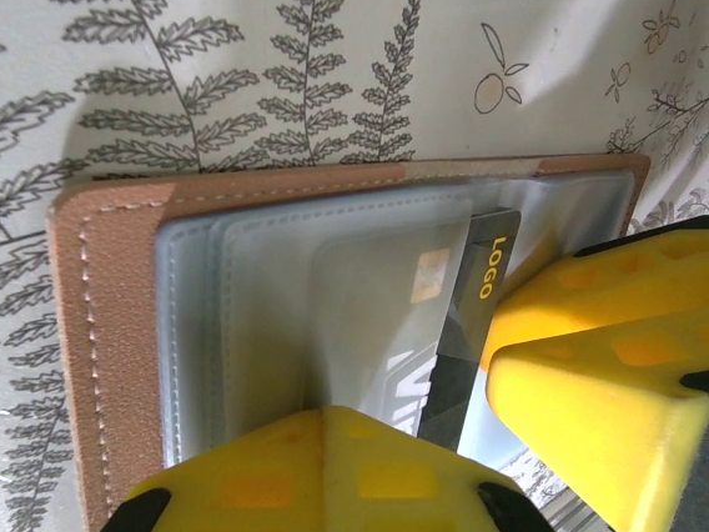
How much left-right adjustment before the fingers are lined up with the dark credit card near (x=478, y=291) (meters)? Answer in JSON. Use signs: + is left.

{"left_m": -0.035}

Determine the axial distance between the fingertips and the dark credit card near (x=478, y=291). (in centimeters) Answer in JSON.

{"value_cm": 2.6}

